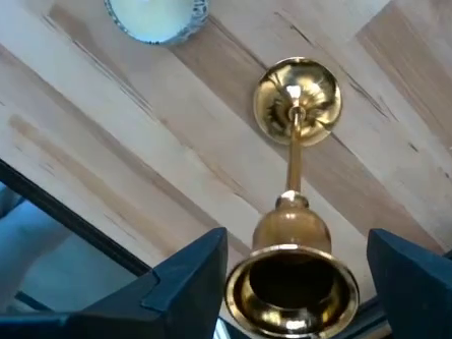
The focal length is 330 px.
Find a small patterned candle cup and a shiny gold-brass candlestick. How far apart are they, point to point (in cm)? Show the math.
Small patterned candle cup: pixel (160, 21), depth ~ 20.5 cm
Shiny gold-brass candlestick: pixel (292, 289), depth ~ 9.3 cm
Difference in the image plane ~ 15.1 cm
Depth difference = 20.5 - 9.3 = 11.2 cm
Distance = sqrt(difference in the image plane**2 + depth difference**2) = sqrt(15.1**2 + 11.2**2) = 18.8 cm
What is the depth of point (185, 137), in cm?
27.2
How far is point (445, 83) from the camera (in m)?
0.238
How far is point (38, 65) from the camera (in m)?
0.254
